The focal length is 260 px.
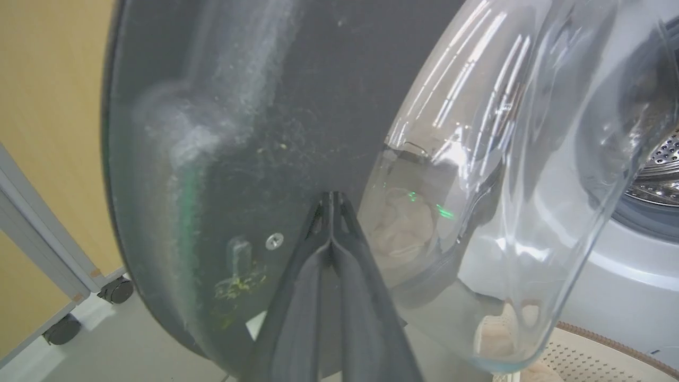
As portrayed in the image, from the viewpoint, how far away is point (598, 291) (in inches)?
17.25

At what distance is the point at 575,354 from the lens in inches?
16.37

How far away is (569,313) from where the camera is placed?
0.491m

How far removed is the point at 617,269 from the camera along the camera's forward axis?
15.99 inches

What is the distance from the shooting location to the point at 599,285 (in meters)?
0.432

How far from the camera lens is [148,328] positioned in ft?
1.898
